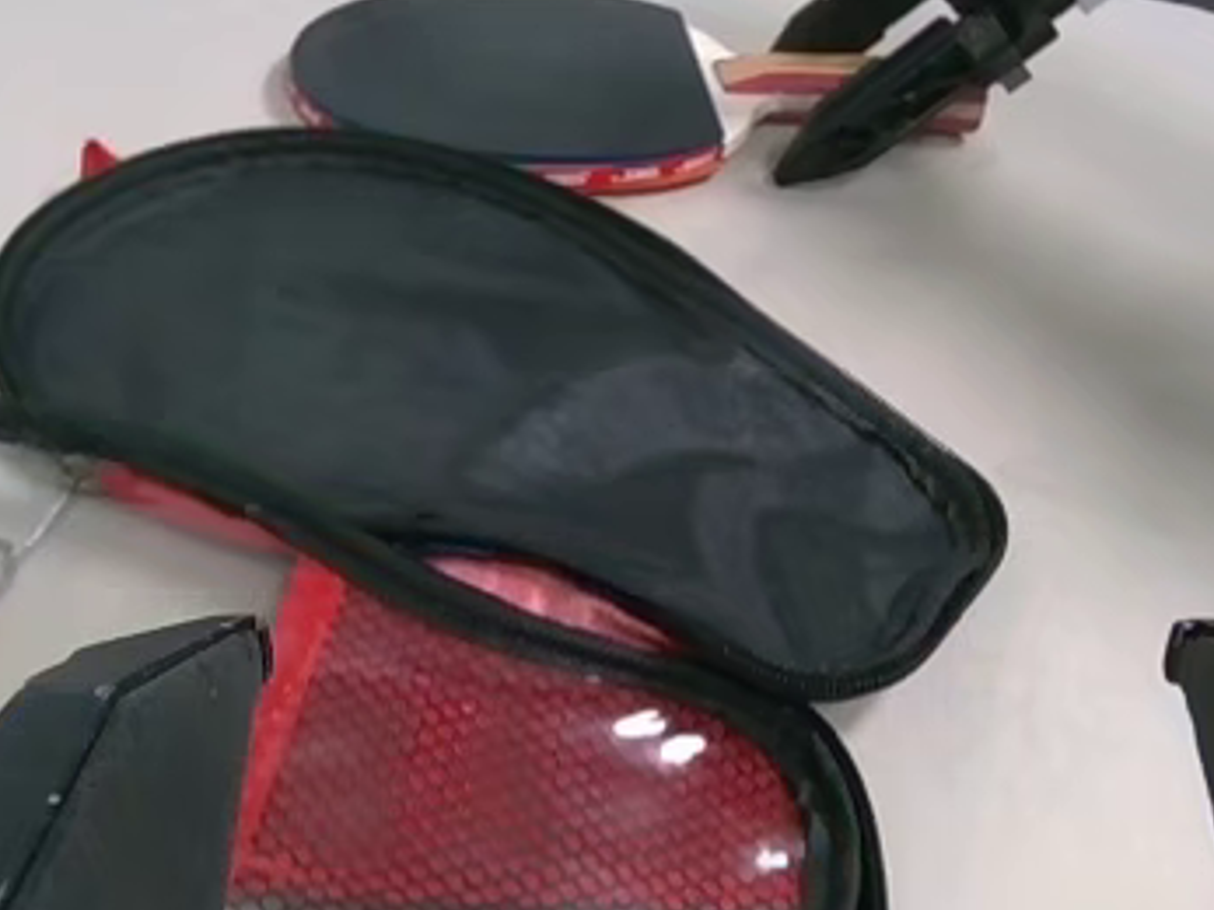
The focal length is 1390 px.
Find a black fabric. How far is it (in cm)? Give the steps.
Pixel: (491, 68)
Endpoints: (292, 75), (701, 75)
Span in pixels = 701 - 292 = 409 px
Physical span ~ 14.8 cm
Distance = focal length * physical span / span in pixels = 1390 * 14.8 / 409 = 50.3 cm
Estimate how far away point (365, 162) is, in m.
0.425
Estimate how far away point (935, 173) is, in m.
0.481
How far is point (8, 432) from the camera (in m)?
0.308
